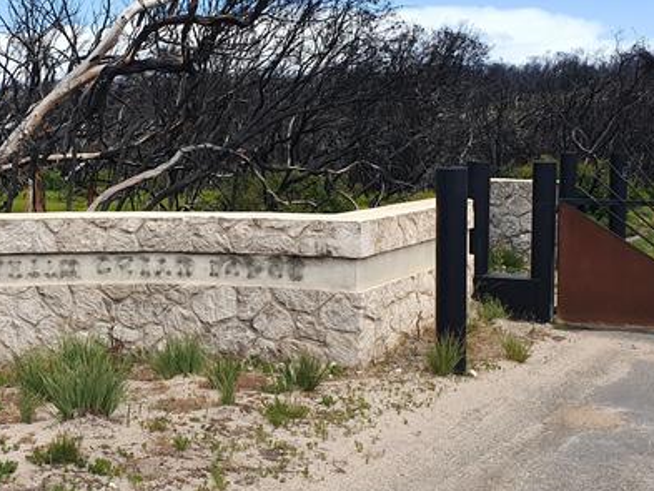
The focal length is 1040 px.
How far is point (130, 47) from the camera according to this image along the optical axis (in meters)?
12.7

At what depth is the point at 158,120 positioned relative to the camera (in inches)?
638

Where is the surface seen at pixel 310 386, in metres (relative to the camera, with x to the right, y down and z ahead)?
(-0.11, 0.95, 7.07)

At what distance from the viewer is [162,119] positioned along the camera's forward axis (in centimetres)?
1598

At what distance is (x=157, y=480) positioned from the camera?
17.3 feet

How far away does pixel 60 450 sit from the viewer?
5357 millimetres

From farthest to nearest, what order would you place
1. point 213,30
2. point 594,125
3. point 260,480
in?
point 594,125 → point 213,30 → point 260,480

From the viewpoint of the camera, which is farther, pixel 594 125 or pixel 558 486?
pixel 594 125

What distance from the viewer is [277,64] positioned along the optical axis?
1786 cm

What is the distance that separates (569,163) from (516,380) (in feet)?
14.5

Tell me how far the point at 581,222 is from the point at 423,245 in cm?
203

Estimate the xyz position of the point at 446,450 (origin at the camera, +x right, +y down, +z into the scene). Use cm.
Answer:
(69, 119, 614)

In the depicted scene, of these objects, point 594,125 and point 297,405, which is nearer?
point 297,405

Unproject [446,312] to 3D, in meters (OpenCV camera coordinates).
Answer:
(0.89, 0.50, 7.87)

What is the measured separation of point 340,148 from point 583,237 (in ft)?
32.2

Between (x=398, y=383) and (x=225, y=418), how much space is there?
1.58m

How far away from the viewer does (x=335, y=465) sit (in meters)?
5.74

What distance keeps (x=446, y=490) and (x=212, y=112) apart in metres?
11.7

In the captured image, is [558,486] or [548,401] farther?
[548,401]

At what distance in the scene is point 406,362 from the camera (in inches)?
318

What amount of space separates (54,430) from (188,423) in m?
0.80

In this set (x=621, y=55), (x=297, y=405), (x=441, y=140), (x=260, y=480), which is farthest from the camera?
(x=621, y=55)

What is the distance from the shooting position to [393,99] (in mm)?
20422
